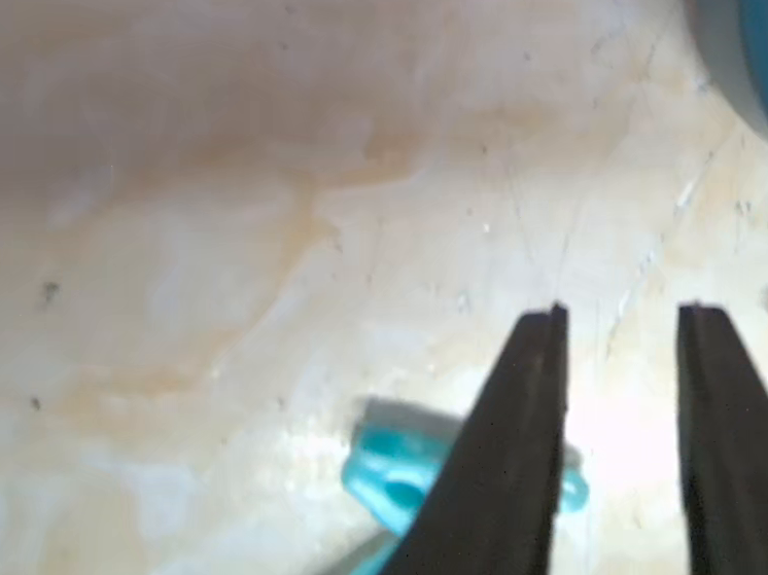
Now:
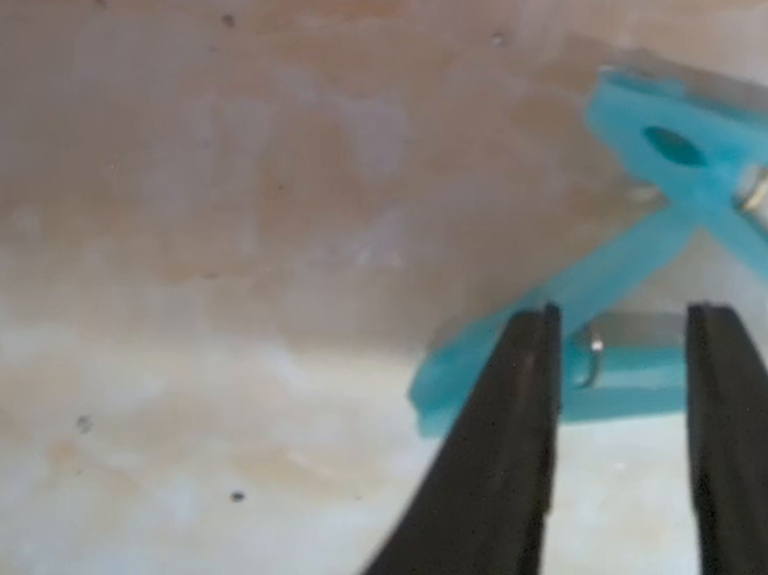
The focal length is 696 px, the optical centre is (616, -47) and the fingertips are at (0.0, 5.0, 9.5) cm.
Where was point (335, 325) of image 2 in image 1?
out of view
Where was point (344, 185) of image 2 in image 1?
[128, 544]
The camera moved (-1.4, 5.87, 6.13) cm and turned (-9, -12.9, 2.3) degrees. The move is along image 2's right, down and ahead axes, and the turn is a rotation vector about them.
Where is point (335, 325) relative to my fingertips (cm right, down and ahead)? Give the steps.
Same point in image 1: out of view, so can't triangulate
Depth by eye ≈ 13.0 cm
Right of the camera ≈ -5.3 cm
Down from the camera ≈ 6.5 cm
From the fingertips = (right, down, depth) - fingertips = (-5.3, 6.5, 13.0) - (0.0, 5.0, 9.5) = (-5.3, 1.5, 3.5) cm
Would the fingertips close on that exact spot? no
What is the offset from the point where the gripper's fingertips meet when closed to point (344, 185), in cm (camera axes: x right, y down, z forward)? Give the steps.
Same point in image 1: (128, 544)
Lens distortion: small, but non-square pixels can throw off triangulation
Depth by eye ≈ 12.9 cm
Right of the camera ≈ -5.1 cm
Down from the camera ≈ 4.1 cm
From the fingertips = (right, down, depth) - fingertips = (-5.1, 4.1, 12.9) - (0.0, 5.0, 9.5) = (-5.1, -0.9, 3.4) cm
Would the fingertips close on that exact spot? no
